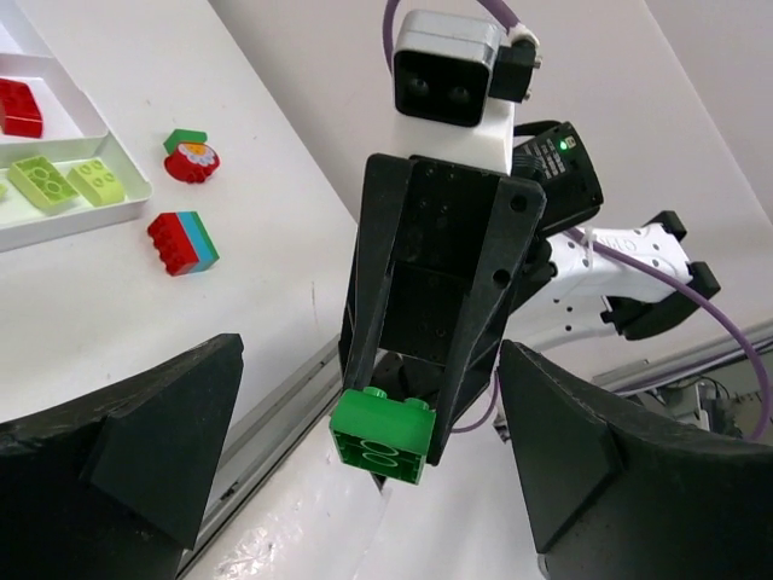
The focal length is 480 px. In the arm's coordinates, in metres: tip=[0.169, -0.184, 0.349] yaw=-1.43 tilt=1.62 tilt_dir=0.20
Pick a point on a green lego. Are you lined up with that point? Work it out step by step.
Green lego: at (384, 438)
Going straight down, the gripper lands at: (5, 554)
Offset right in the picture ≈ 0.022 m
Offset up in the picture ≈ -0.017 m, ignoring height (the point only appears above the landing spot because of the viewpoint)
Picture right, in the arm's axes = (cos(yaw), sin(yaw)) = (cos(-1.43), sin(-1.43)) = (0.140, -0.990)
Picture up, in the arm's axes = (-sin(yaw), cos(yaw)) = (0.990, 0.140)
Move = offset right × picture right + offset up × picture up = 0.022 × (0.140, -0.990) + (-0.017) × (0.990, 0.140) = (-0.014, -0.024) m
New position = tip + move = (0.169, -0.184) + (-0.014, -0.024) = (0.155, -0.208) m
Distance to move = √((-0.014)² + (-0.024)²) = 0.028 m
Lined up (within 0.02 m)? 0.028 ≥ 0.02, so no
